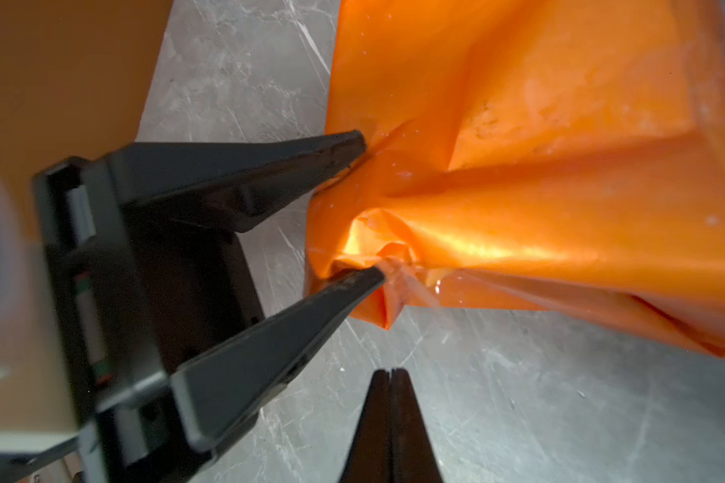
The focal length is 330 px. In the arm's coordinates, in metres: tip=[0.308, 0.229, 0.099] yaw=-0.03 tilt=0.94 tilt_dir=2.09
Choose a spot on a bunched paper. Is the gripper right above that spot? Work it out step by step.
Bunched paper: at (564, 118)
Where the gripper would land: (493, 354)
Error right in the picture ≈ 0.054 m
Error up in the picture ≈ 0.065 m
Picture right, in the arm's axes = (cos(yaw), sin(yaw)) = (cos(-0.03), sin(-0.03)) = (1.000, -0.030)
Picture up, in the arm's axes = (-sin(yaw), cos(yaw)) = (0.030, 1.000)
Move = error right · picture right + error up · picture up = 0.054 · (1.000, -0.030) + 0.065 · (0.030, 1.000) = (0.056, 0.063) m
Target = tip + move = (0.308, 0.229) + (0.056, 0.063) = (0.364, 0.292) m
Length of the move = √(0.056² + 0.063²) = 0.084 m
Lined up (within 0.02 m)? 0.084 ≥ 0.02, so no
